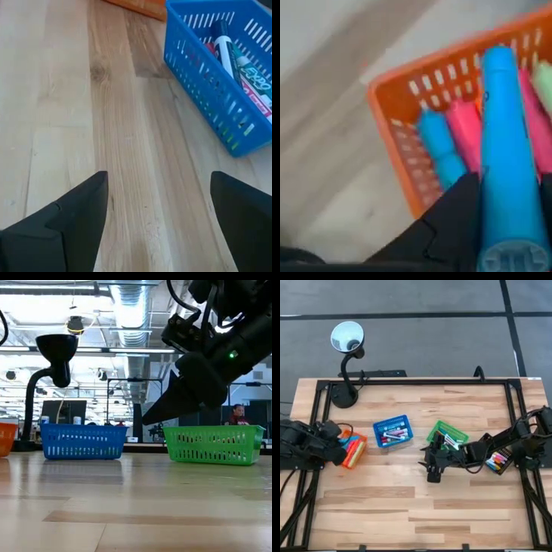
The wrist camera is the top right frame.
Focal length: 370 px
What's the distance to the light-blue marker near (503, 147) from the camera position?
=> Looks like 10.6 centimetres.
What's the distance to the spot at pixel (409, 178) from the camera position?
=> Looks like 17.3 centimetres.
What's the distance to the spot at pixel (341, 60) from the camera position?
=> Looks like 24.5 centimetres.
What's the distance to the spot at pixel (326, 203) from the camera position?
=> Looks like 23.4 centimetres.
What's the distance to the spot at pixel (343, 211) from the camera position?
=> Looks like 23.2 centimetres.
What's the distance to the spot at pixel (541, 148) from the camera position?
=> Looks like 18.6 centimetres.
